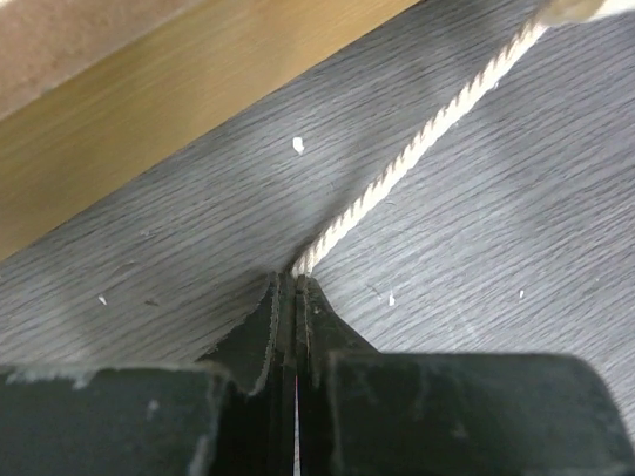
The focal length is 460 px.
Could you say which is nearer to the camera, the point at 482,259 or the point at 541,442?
the point at 541,442

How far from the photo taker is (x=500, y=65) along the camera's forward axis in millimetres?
154

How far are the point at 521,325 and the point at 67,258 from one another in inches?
6.17

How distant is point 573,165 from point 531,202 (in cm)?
2.2

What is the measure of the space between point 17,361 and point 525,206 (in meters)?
0.178

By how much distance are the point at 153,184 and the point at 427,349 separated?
0.108 meters

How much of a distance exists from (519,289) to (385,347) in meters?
0.054

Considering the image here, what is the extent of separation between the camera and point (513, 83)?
0.553 feet

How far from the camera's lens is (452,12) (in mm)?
164

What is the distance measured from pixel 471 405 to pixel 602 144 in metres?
0.178

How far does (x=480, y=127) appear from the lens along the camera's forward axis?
0.545ft

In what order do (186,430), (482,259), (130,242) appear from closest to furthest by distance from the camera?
(186,430)
(130,242)
(482,259)

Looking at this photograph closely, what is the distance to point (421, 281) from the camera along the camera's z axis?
0.531ft

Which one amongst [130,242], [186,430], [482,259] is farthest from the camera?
[482,259]

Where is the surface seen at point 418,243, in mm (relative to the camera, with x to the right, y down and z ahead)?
(35, 2, 162)

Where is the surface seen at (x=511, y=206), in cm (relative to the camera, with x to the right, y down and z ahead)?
(7.0, -1.1, 16.8)

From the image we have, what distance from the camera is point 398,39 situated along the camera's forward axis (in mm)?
160

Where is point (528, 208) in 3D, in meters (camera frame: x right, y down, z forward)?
(0.077, -0.011, 0.169)

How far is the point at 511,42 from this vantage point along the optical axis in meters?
0.154

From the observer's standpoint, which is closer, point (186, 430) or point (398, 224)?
point (186, 430)

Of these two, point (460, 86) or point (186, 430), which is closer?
point (186, 430)

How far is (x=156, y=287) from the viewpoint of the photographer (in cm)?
14.6

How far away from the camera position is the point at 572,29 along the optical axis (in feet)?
0.566
